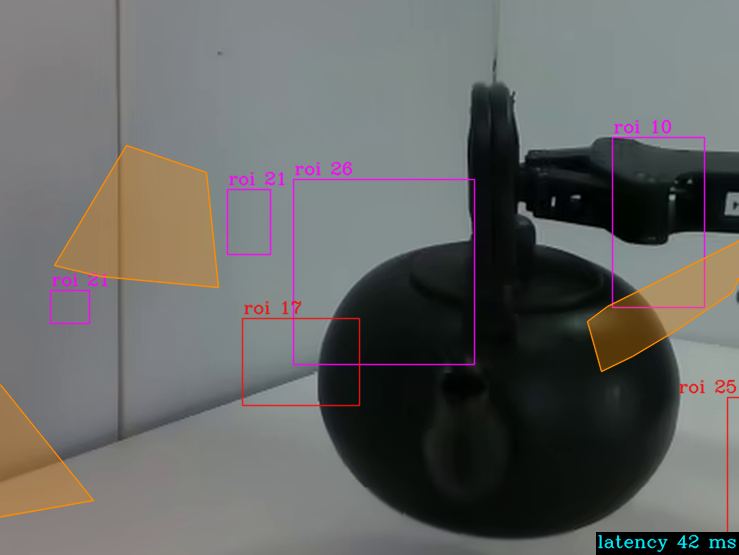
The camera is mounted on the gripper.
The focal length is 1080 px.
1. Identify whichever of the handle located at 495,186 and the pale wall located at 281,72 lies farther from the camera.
the pale wall
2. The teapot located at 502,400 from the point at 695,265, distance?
545 mm
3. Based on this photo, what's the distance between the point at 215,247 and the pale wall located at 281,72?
119 mm
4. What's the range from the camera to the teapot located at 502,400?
341 mm
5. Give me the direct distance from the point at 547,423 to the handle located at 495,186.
77 mm
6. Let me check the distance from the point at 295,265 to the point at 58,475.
222 mm
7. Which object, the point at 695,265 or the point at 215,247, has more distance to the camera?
the point at 695,265
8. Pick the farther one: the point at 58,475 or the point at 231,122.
the point at 231,122
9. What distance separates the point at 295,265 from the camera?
714 mm
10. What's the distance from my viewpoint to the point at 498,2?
896 mm
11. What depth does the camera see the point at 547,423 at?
340 mm
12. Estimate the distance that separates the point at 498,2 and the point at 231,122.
343 mm
